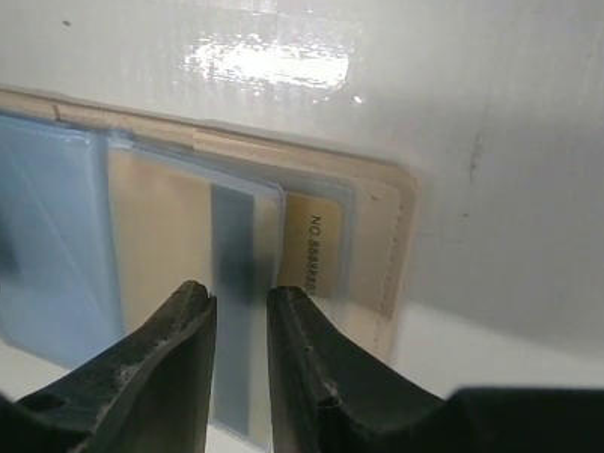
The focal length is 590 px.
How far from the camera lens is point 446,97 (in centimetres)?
12.9

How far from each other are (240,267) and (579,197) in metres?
0.084

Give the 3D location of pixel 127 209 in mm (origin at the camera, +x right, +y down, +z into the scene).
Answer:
(-50, -5, 167)

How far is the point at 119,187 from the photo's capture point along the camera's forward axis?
0.536ft

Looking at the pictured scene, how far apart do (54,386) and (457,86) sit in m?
0.097

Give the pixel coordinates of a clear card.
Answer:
(241, 361)

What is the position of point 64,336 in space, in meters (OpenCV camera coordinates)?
(-0.085, 0.039, 0.204)

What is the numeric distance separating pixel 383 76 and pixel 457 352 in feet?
0.251

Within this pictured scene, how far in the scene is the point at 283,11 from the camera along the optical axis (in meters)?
0.130

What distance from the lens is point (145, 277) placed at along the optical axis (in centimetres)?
17.9

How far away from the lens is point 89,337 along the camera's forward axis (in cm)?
20.0

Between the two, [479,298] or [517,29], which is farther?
[479,298]

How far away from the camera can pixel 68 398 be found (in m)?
0.071

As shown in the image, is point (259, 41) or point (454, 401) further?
point (259, 41)

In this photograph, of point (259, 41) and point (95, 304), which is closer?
point (259, 41)

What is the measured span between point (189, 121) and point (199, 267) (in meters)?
0.043

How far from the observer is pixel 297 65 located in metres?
0.136

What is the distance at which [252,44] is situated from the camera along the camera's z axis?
13.6 centimetres
